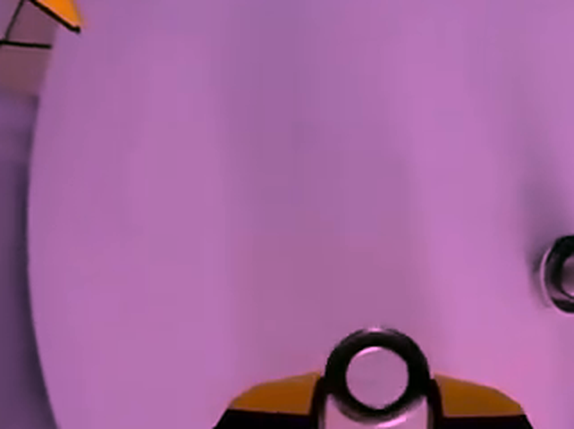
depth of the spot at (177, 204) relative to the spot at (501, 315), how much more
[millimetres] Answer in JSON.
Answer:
{"value_mm": 45}
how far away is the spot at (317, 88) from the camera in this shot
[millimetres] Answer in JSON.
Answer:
{"value_mm": 185}
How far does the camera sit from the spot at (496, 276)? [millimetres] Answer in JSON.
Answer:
{"value_mm": 150}
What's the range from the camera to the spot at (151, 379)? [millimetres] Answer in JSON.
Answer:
{"value_mm": 177}
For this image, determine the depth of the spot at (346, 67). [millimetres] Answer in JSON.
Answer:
{"value_mm": 184}
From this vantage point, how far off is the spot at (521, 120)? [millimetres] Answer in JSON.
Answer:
{"value_mm": 159}
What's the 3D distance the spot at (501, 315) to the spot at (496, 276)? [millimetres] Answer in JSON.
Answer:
{"value_mm": 19}
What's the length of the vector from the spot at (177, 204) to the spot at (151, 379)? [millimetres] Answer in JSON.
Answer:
{"value_mm": 92}
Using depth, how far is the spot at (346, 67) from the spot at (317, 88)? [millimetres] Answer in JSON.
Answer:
{"value_mm": 19}
